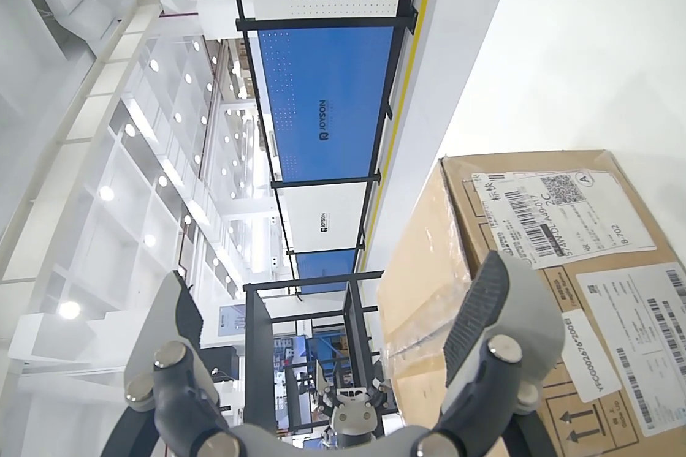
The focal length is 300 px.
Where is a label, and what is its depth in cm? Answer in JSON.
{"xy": [589, 368], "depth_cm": 17.2}
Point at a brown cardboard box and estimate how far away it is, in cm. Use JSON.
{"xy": [447, 237], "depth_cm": 23.9}
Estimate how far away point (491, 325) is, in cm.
7.9
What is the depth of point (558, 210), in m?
0.228
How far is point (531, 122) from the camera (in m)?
0.336
